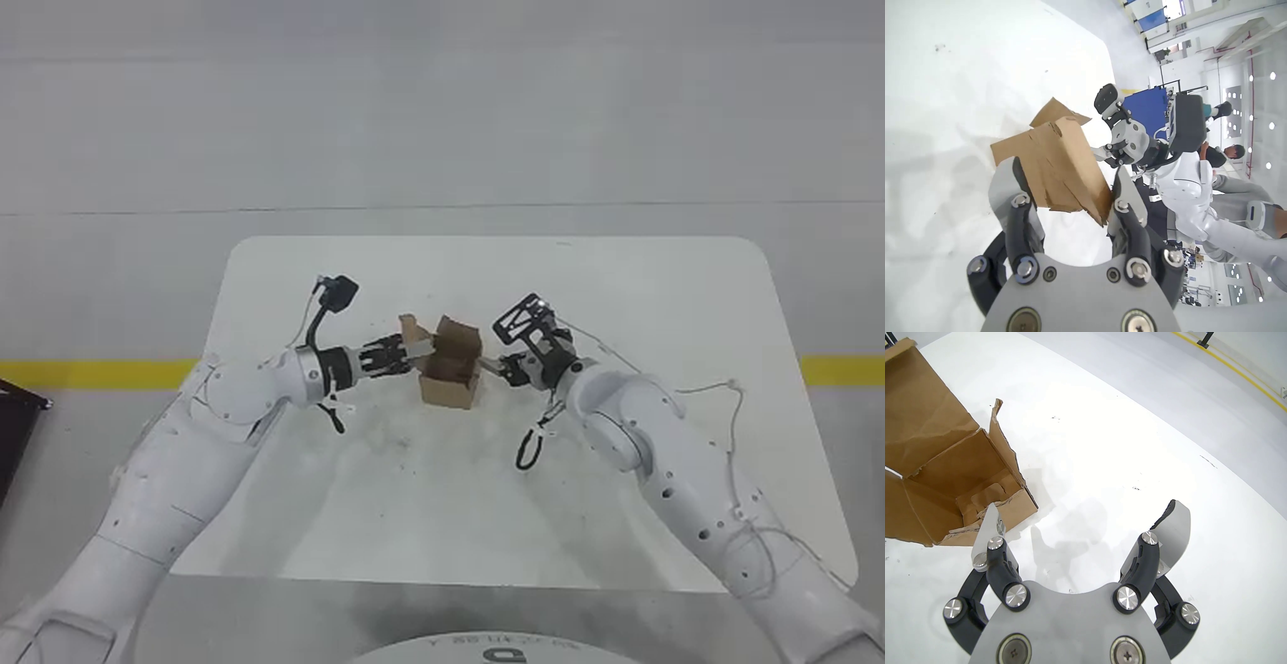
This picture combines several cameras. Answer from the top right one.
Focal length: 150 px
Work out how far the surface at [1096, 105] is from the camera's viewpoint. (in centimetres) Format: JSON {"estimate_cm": 28.8}
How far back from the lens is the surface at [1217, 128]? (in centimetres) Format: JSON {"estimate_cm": 475.2}
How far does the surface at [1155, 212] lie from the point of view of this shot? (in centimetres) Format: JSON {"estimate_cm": 92.8}
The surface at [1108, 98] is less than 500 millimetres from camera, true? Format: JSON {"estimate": true}
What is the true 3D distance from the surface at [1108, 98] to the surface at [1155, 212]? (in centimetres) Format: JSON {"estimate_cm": 87.9}
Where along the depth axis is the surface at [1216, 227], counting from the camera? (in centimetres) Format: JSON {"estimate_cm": 37.7}
